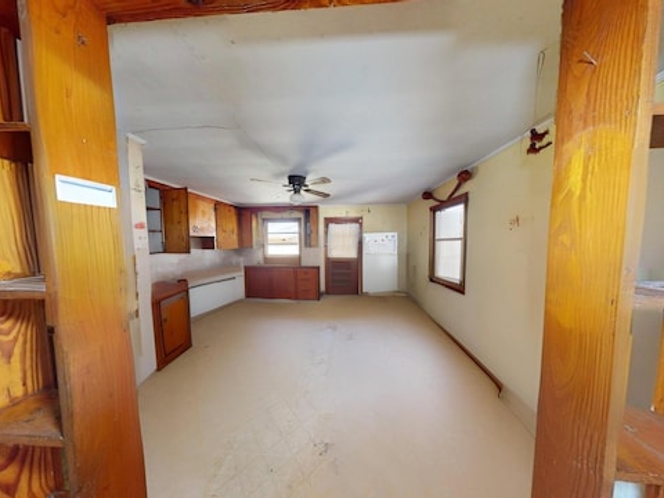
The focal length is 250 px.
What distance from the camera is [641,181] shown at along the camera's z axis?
0.43 m

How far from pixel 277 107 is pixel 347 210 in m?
3.88

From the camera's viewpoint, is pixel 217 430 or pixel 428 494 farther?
pixel 217 430

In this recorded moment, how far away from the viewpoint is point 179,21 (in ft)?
2.85

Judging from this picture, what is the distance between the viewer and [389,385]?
87.0 inches

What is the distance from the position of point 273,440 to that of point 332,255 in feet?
12.9

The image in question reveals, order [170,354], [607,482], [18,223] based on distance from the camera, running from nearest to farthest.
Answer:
[607,482] < [18,223] < [170,354]

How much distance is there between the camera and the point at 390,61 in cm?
106

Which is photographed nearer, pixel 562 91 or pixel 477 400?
pixel 562 91

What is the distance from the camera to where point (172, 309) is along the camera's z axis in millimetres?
2698

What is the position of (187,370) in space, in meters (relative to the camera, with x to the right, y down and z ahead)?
(-1.43, 1.20, 2.50)

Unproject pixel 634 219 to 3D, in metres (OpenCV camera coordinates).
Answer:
(0.54, -0.05, 0.44)

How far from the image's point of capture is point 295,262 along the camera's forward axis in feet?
17.7

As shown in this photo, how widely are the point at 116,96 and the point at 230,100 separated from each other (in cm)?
59

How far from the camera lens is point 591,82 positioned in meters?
0.50

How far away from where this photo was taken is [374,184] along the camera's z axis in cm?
340

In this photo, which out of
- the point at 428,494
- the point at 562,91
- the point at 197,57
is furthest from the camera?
the point at 428,494

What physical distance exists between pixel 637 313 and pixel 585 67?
1.31 meters

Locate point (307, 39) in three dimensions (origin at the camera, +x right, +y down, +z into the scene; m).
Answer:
(-0.09, -0.79, 0.94)

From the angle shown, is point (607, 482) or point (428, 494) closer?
point (607, 482)

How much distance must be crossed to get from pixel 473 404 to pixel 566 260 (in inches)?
76.5

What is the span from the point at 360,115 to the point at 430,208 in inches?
104

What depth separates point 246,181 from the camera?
322 centimetres
